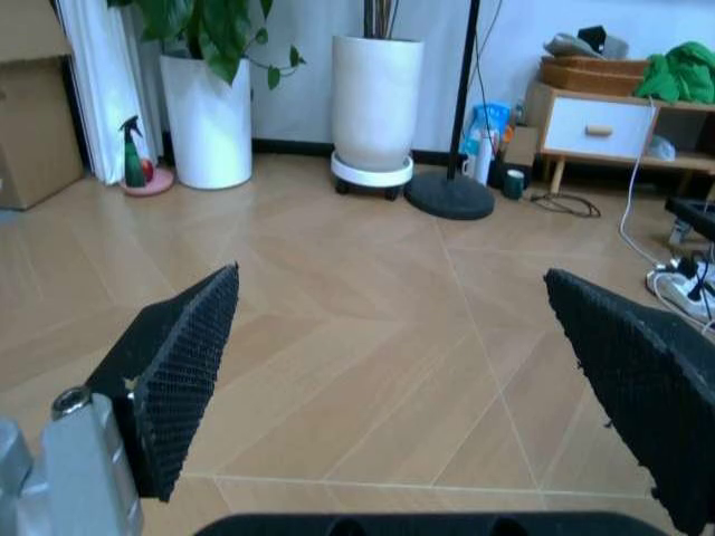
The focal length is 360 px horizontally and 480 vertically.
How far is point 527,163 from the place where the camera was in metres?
1.82

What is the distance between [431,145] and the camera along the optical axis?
6.956 feet

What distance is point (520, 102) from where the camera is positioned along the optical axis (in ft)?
6.61

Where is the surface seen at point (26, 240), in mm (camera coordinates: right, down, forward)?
(-1130, -76, 1225)

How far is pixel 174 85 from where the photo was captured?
1500 mm

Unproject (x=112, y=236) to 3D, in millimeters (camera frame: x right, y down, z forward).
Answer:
(-870, -91, 1282)

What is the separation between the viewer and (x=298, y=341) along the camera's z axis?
0.94 meters

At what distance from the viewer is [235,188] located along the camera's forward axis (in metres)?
1.69

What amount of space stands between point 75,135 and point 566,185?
97.25 inches

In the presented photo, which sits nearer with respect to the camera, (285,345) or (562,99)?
(285,345)

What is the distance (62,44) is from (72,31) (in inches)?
2.10

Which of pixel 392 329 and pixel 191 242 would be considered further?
pixel 191 242

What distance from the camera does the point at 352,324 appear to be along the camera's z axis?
101.1cm

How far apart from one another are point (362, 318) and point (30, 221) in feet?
4.21

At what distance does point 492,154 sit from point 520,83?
41.9 cm

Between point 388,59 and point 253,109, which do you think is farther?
point 253,109

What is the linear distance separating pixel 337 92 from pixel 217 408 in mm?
1173

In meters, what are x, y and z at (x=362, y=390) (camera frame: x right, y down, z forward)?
(0.018, 0.209, 0.840)

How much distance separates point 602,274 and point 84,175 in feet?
7.29

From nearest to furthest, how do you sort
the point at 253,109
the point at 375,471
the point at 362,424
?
the point at 375,471 → the point at 362,424 → the point at 253,109

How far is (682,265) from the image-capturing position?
4.075ft

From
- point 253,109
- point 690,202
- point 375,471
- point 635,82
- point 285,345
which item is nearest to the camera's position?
point 375,471

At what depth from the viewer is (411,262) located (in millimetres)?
1284
